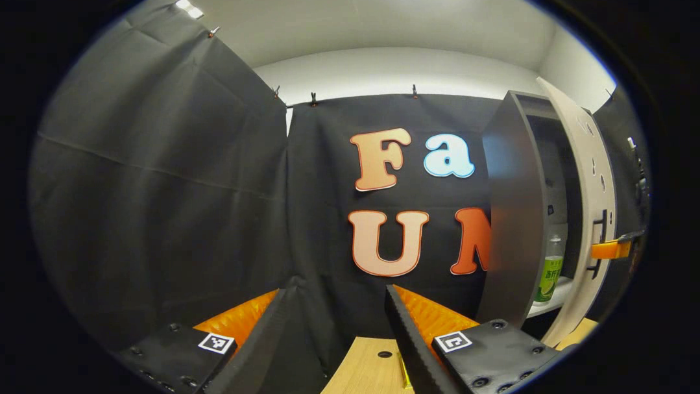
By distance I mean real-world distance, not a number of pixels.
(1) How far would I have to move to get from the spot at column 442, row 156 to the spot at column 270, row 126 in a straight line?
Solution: 0.82m
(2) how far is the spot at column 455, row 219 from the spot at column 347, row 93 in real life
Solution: 1.00m
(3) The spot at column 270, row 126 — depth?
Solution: 0.89m
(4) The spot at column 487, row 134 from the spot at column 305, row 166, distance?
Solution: 0.83m
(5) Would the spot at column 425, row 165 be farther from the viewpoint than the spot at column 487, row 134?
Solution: yep
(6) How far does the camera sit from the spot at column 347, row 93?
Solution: 1.12m
